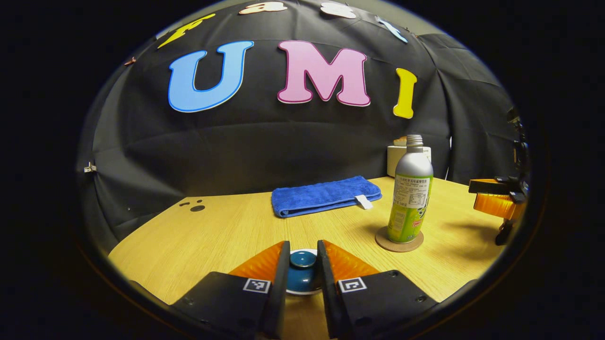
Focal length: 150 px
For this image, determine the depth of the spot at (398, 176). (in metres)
0.180
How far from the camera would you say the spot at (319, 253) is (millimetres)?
114
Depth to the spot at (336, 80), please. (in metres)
0.435
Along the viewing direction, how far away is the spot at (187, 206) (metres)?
0.392
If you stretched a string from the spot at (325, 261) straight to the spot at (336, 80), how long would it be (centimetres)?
57.3
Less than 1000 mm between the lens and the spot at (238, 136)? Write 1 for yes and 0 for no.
1
